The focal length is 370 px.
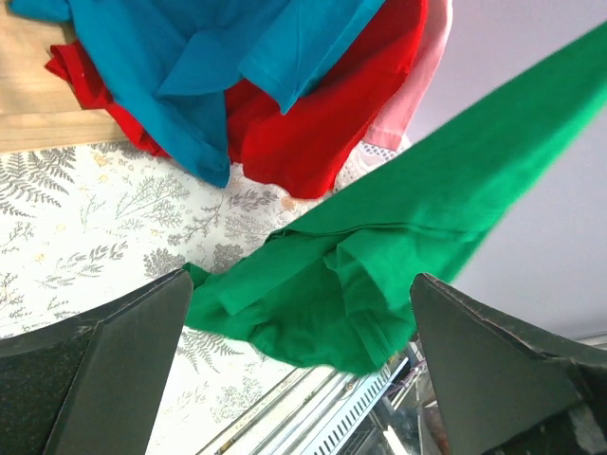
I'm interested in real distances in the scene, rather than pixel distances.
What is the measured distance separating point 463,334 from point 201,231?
1.580ft

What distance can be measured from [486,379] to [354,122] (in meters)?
0.40

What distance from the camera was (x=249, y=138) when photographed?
1.622 feet

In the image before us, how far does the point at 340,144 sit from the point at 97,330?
0.42 meters

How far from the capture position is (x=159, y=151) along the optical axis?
0.54 m

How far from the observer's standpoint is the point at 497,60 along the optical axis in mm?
716

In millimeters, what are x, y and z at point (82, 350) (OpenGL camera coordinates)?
(-48, -25, -79)

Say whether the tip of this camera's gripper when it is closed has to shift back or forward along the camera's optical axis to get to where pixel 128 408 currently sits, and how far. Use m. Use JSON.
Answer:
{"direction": "back", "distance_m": 0.050}

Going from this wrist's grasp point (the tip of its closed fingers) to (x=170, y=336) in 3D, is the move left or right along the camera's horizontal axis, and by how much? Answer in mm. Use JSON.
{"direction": "left", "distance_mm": 44}

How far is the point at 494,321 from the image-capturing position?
3.66 inches

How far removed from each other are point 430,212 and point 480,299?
0.69m

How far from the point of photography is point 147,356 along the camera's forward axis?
0.11 meters

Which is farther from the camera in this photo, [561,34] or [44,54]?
[561,34]

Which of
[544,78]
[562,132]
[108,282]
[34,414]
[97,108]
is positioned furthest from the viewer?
[97,108]

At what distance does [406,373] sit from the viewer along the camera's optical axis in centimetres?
68.5

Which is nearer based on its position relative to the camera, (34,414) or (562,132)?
(34,414)

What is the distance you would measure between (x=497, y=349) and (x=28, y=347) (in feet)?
0.33

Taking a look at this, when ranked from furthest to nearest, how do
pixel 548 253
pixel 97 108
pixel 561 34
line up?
pixel 548 253 > pixel 561 34 > pixel 97 108

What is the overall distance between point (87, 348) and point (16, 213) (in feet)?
1.40

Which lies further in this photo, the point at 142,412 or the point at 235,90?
the point at 235,90

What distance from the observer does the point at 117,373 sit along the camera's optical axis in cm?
9.3

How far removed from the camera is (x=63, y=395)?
7.3 centimetres

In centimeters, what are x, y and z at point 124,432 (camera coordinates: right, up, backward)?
(-4.8, -5.4, -9.8)

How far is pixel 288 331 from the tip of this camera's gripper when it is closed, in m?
0.36

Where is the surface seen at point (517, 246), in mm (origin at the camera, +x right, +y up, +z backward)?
(464, -31, -802)

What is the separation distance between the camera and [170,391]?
1.401 feet

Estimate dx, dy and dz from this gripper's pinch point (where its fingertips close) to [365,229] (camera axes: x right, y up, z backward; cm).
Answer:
(5.6, 2.1, -17.2)
